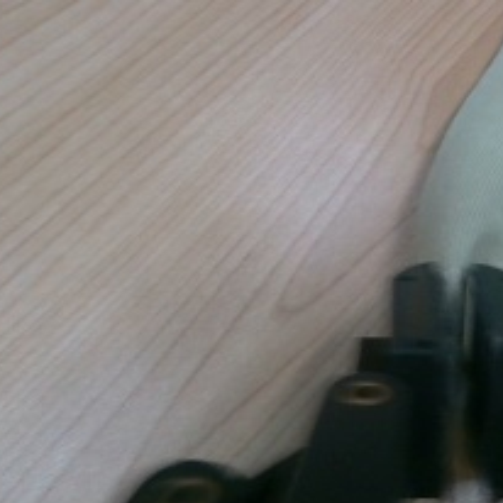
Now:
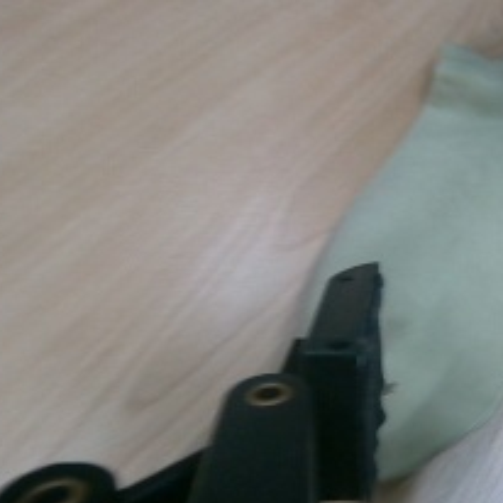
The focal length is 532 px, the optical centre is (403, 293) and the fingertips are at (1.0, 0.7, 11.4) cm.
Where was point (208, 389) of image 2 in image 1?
[358, 298]
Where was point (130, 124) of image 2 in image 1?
[253, 7]
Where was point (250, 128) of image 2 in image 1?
[380, 11]
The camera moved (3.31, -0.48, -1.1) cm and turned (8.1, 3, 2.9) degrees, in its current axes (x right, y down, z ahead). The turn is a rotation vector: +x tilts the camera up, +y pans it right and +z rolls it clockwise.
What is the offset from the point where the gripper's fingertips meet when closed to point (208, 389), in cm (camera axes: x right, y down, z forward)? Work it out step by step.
Match in image 1: (358, 298)
Lens distortion: small
Corrected for the turn = (358, 298) rotated by (-8.1, -3, -2.9) degrees = (331, 377)
Disparity in x = 331 − 208 = 123 px
Pixels from centre = 331 − 403 = -72 px
Depth = (focal length × move right − pixels from centre × move ahead) ÷ disparity = (532 × 3.31 − (-72) × (-1.1)) ÷ 123 = (1760.92 − 79.2) ÷ 123 = 1681.72 ÷ 123 = 13.7 cm
Right of the camera = (x − centre x) × depth ÷ focal length = (208 − 403) × 13.7 ÷ 532 = -5.0 cm
Down from the camera = (y − centre y) × depth ÷ focal length = (389 − 293) × 13.7 ÷ 532 = 2.5 cm
From the fingertips = (right, down, depth) − fingertips = (-5.0, 2.5, 13.7) − (1.0, 0.7, 11.4) = (-6.0, 1.8, 2.3) cm
Between the fingers? no
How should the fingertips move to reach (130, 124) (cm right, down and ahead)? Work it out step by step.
Match in image 1: (253, 7)
Lens distortion: small
Corrected for the turn = (253, 7) rotated by (-8.1, -3, -2.9) degrees = (221, 102)
Disparity in x = 221 − 130 = 91 px
Pixels from centre = 221 − 403 = -182 px
Depth = (focal length × move right − pixels from centre × move ahead) ÷ disparity = (532 × 3.31 − (-182) × (-1.1)) ÷ 91 = (1760.92 − 200.2) ÷ 91 = 1560.72 ÷ 91 = 17.2 cm
Right of the camera = (x − centre x) × depth ÷ focal length = (130 − 403) × 17.2 ÷ 532 = -8.8 cm
Down from the camera = (y − centre y) × depth ÷ focal length = (124 − 293) × 17.2 ÷ 532 = -5.5 cm
From the fingertips = (right, down, depth) − fingertips = (-8.8, -5.5, 17.2) − (1.0, 0.7, 11.4) = (-9.8, -6.2, 5.8) cm
Between the fingers? no
